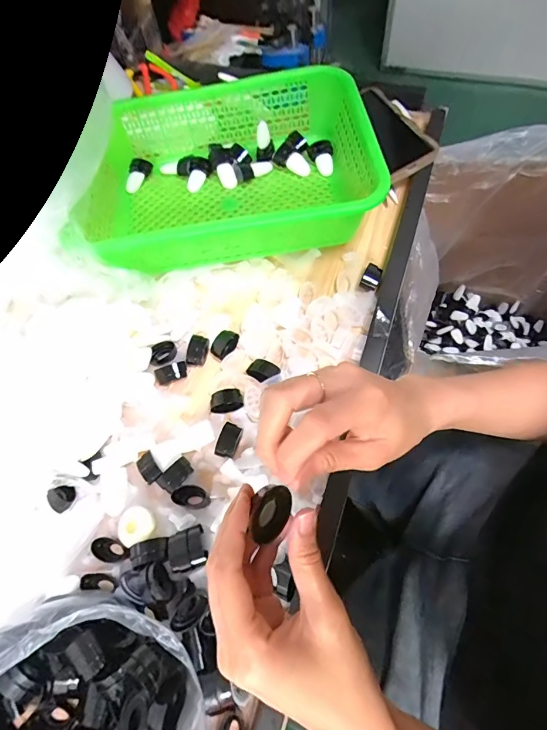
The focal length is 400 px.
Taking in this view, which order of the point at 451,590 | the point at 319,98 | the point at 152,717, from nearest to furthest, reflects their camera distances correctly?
the point at 152,717 < the point at 451,590 < the point at 319,98

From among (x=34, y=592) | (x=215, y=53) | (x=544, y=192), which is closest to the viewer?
(x=34, y=592)

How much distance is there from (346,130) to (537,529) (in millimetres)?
497

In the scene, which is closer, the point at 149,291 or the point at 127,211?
the point at 149,291

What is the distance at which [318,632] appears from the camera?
8.20 inches

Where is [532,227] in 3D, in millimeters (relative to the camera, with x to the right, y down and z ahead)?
(458, -242, 701)

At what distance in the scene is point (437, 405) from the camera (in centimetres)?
28.3

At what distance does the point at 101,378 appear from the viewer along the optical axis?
1.364 ft

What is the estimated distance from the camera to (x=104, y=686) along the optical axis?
0.304 metres

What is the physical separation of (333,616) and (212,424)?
0.229 meters

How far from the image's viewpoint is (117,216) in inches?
21.23

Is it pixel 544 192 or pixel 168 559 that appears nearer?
pixel 168 559

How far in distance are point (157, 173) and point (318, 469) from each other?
0.532 m

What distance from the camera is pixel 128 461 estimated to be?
392 millimetres

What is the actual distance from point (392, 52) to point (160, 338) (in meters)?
2.247

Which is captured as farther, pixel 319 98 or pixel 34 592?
pixel 319 98

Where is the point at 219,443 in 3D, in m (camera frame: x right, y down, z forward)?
(-0.053, 0.078, 0.395)

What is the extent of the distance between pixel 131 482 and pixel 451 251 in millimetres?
731

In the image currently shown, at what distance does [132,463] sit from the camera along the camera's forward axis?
39.3 centimetres

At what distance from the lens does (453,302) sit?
2.902 ft

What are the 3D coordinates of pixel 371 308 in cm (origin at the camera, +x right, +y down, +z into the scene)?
(10.9, -6.3, 44.5)

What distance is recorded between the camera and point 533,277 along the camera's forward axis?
82.0cm
